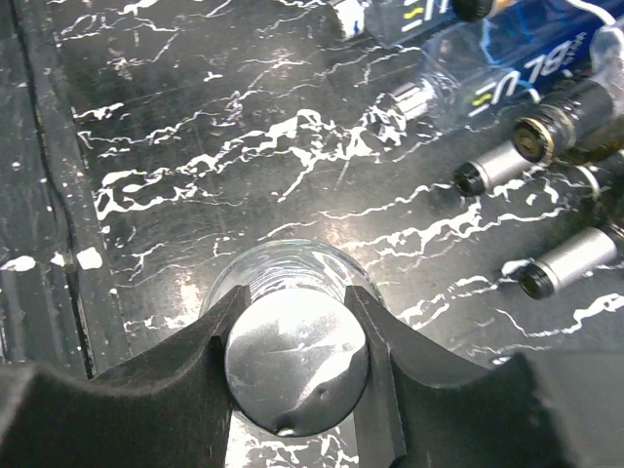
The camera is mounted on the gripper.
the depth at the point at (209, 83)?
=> Roughly 15.4in.
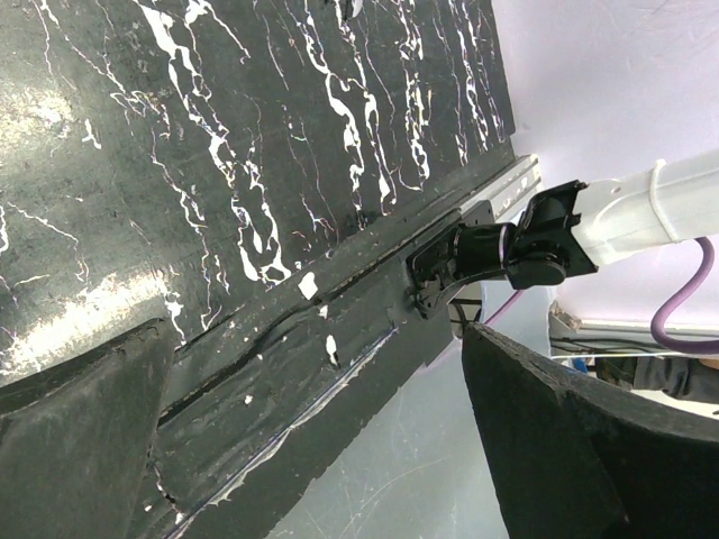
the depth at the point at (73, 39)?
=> Roughly 9.7in.
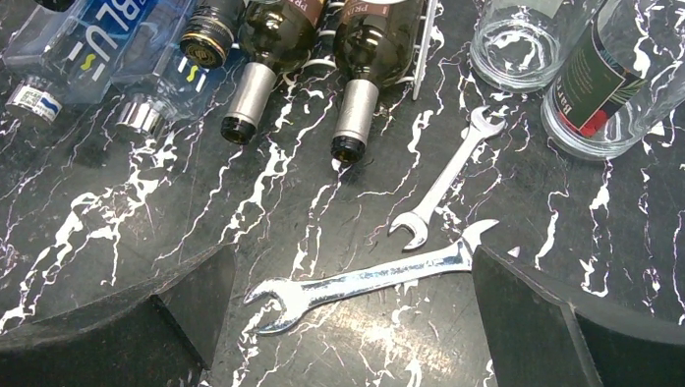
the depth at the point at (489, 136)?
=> Roughly 15.9in.
